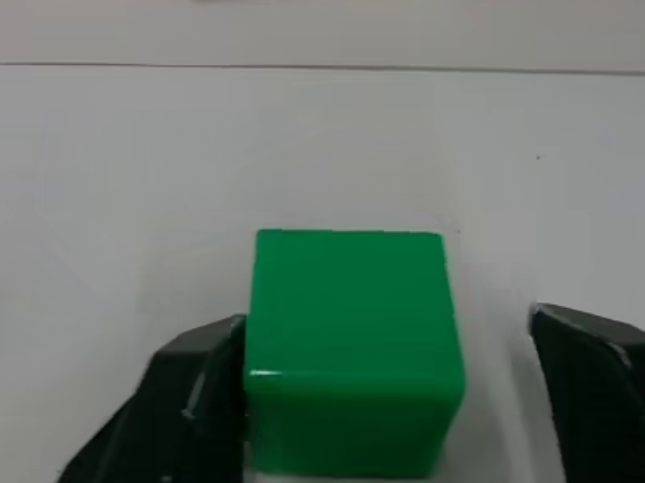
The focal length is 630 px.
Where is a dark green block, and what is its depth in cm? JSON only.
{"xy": [349, 346], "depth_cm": 8.4}
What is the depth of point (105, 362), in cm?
11.0
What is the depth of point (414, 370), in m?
0.082
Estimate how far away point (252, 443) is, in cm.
9.5
